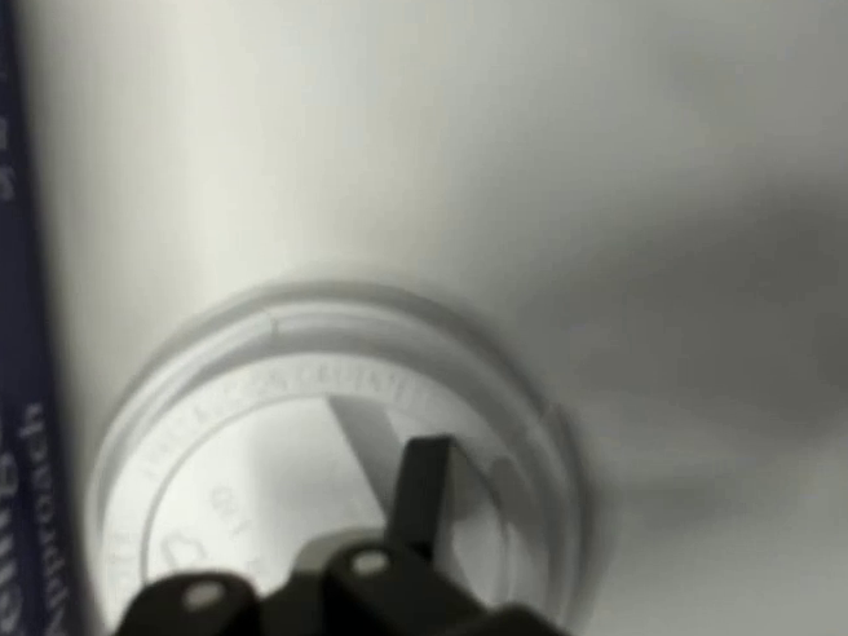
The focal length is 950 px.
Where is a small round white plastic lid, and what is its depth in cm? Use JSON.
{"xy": [275, 411], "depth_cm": 15.9}
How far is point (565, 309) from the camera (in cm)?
17.4
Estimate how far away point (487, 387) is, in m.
0.17
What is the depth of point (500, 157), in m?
0.17
